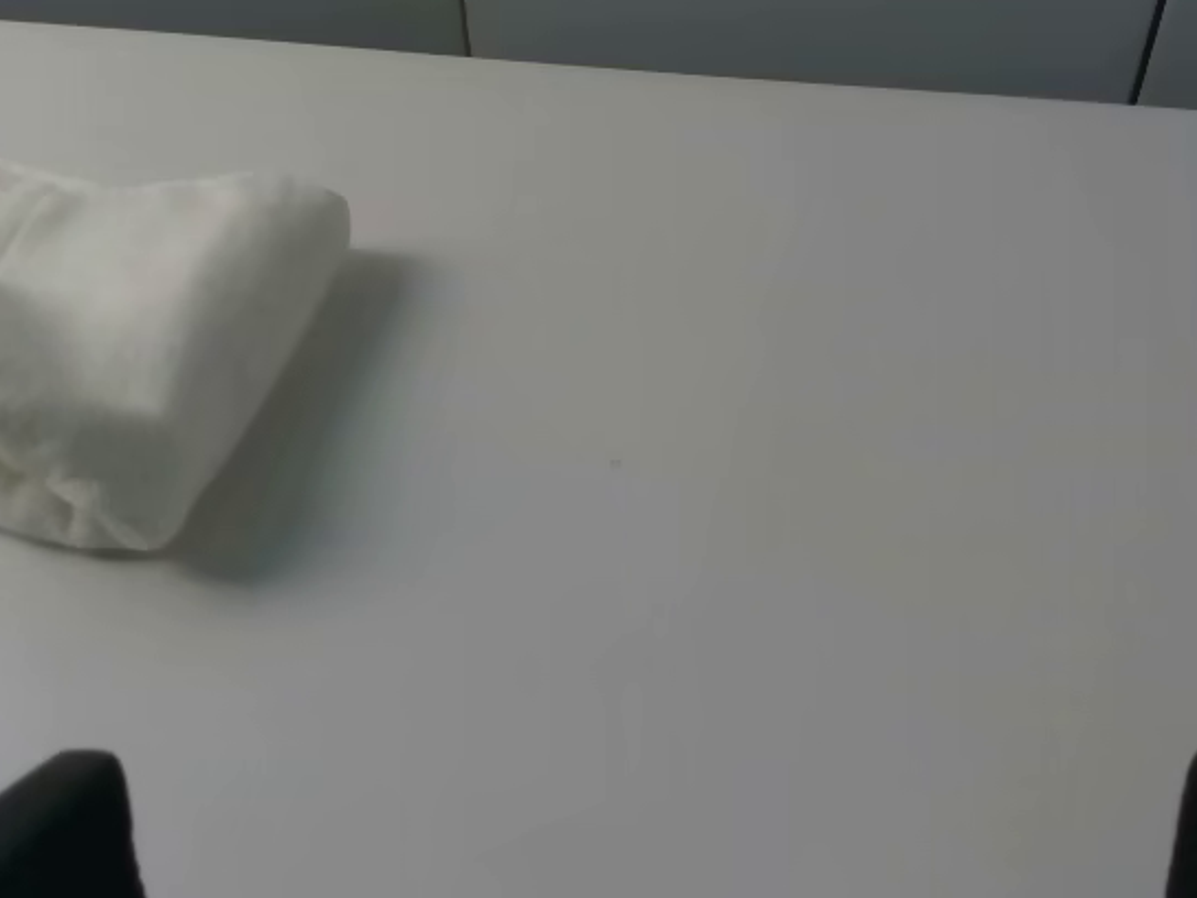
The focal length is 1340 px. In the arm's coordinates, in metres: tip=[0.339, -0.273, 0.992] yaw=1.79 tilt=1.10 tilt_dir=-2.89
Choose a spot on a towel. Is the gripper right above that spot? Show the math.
Towel: at (89, 344)
Going straight down, the gripper lands: below the image
Error right in the image ≈ -0.186 m
Error up in the image ≈ 0.274 m
Image right, in the arm's axes = (cos(yaw), sin(yaw)) = (cos(1.79), sin(1.79)) = (-0.217, 0.976)
Image up, in the arm's axes = (-sin(yaw), cos(yaw)) = (-0.976, -0.217)
Move = error right · image right + error up · image up = -0.186 · (-0.217, 0.976) + 0.274 · (-0.976, -0.217) = (-0.227, -0.241) m
Target = tip + move = (0.339, -0.273) + (-0.227, -0.241) = (0.112, -0.514) m
Distance to move = √((-0.227)² + (-0.241)²) = 0.331 m
Lined up (within 0.02 m)? 0.331 ≥ 0.02, so no
